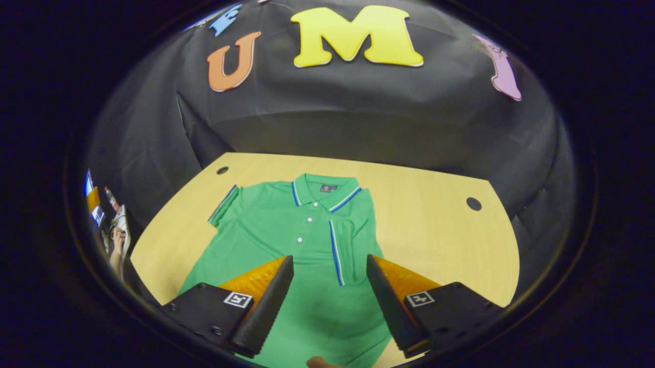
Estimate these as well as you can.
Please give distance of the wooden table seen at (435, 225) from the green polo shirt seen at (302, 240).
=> ~28.0 cm
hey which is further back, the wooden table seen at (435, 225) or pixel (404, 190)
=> pixel (404, 190)
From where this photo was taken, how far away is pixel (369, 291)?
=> ~19.8 cm
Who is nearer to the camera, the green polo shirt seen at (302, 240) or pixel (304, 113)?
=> the green polo shirt seen at (302, 240)
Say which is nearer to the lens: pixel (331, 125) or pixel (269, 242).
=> pixel (269, 242)
